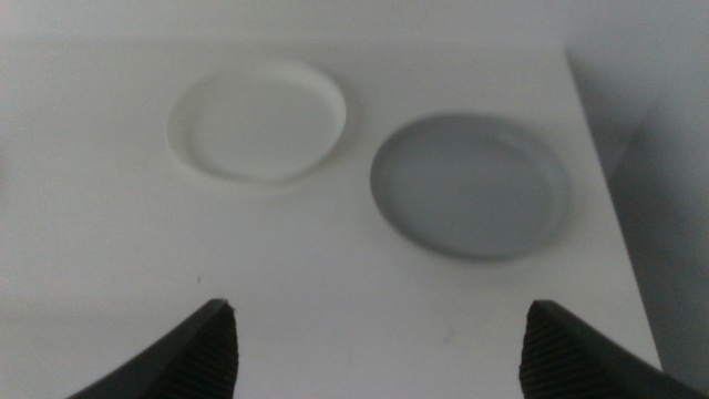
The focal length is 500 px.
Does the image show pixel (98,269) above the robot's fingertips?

Yes.

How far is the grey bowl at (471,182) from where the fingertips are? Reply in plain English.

Estimated at 39.1 cm.

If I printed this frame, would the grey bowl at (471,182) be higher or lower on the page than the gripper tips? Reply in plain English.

The grey bowl at (471,182) is higher in the frame.

